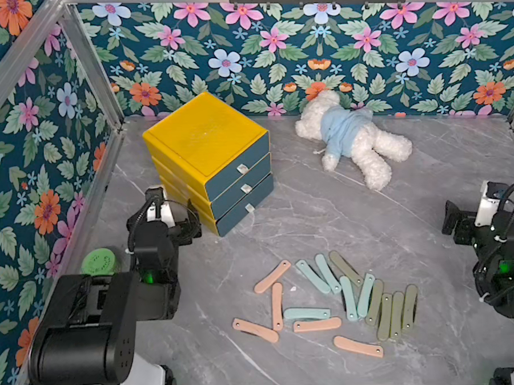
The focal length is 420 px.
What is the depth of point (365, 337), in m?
0.844
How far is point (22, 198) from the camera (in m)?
0.871
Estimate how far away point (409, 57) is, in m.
1.114
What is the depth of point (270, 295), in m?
0.892
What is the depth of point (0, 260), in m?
0.812
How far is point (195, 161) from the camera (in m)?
0.848
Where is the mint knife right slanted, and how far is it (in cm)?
(367, 290), 89.6 cm
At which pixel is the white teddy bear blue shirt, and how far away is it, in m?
(342, 132), 1.073 m
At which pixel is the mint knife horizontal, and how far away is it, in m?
(290, 315), 0.868 m
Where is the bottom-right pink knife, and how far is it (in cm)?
(373, 351), 82.5 cm
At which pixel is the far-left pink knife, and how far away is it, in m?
(243, 325), 0.853 m
